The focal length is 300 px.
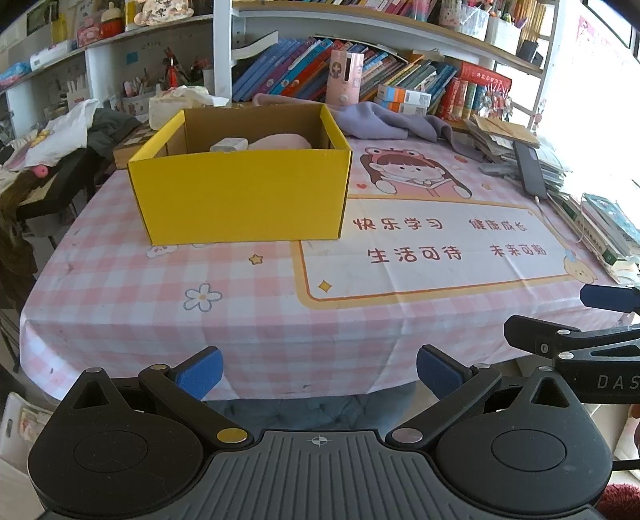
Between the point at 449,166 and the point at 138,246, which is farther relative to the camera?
the point at 449,166

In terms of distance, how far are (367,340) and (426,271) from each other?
0.114 m

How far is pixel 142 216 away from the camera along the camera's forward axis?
0.963ft

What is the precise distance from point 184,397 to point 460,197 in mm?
535

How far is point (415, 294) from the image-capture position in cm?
31.2

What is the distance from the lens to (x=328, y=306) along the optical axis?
29.1cm

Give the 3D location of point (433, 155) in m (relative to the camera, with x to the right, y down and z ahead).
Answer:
(0.263, -0.284, 0.623)

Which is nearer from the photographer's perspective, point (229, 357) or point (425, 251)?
point (229, 357)

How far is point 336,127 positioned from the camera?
0.336 m

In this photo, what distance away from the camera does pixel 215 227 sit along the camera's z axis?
1.062 feet

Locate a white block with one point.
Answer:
[229, 144]

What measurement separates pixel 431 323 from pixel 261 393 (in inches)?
9.32

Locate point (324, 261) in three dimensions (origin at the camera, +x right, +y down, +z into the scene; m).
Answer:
(0.003, -0.017, 0.334)

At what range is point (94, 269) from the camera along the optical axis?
29.2 centimetres

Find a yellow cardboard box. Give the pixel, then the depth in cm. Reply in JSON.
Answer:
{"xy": [240, 196], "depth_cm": 29.8}

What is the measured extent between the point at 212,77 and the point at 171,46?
304 millimetres

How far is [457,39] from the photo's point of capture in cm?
56.1

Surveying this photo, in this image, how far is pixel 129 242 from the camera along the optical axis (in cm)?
33.1

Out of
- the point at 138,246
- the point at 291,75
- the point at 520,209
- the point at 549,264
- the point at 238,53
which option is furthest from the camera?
the point at 291,75
